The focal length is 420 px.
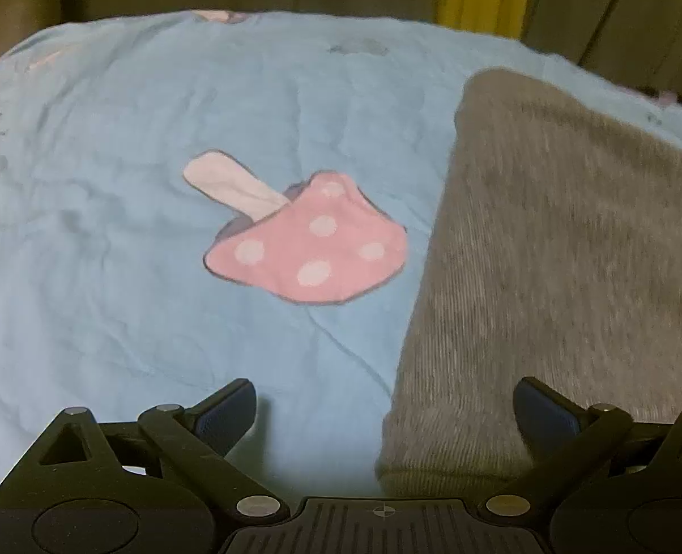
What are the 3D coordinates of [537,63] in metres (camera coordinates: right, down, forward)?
(0.229, -0.258, 0.412)

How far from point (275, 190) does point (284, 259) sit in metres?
0.054

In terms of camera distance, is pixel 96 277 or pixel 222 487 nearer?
pixel 222 487

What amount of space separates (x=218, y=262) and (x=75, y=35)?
1.777ft

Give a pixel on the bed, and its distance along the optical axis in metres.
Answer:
(98, 190), 0.243 metres

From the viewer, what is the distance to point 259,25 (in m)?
0.426

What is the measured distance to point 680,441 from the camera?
0.061 metres

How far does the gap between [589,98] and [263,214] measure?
1.204 feet

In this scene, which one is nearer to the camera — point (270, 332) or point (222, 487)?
point (222, 487)

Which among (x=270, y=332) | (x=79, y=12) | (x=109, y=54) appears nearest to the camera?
(x=270, y=332)

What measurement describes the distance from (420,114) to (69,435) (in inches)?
12.02

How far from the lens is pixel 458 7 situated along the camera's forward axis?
0.879 m

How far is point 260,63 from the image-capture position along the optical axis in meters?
0.354

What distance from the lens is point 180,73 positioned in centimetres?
34.5

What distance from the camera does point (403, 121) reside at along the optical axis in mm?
296

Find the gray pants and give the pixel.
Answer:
(597, 269)

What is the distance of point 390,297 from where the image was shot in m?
0.201

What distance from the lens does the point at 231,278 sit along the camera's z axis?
20.2 cm

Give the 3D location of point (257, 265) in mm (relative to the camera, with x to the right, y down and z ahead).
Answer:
(-42, -6, 209)
